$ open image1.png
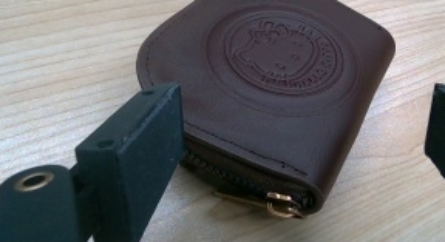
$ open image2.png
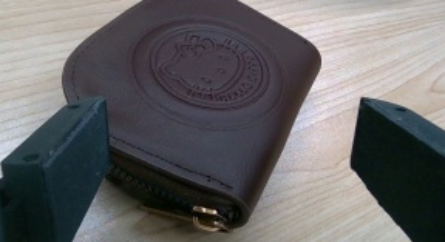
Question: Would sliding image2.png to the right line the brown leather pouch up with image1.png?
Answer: Yes.

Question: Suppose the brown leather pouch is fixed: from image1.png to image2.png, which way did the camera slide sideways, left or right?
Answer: Right.

